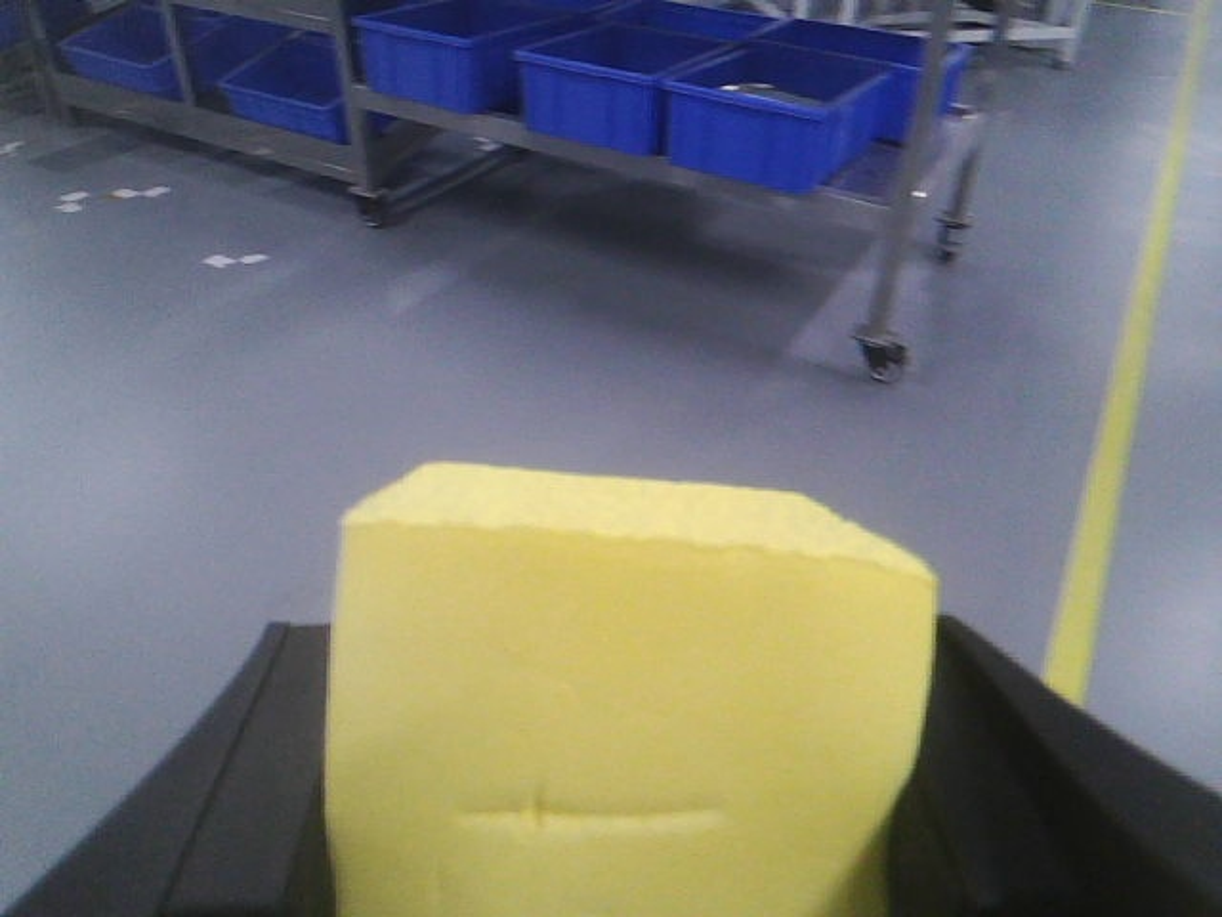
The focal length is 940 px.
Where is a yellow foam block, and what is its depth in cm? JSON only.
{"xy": [621, 690], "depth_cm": 8.4}
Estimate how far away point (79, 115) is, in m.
3.191
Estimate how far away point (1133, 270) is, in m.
2.379
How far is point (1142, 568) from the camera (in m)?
1.552
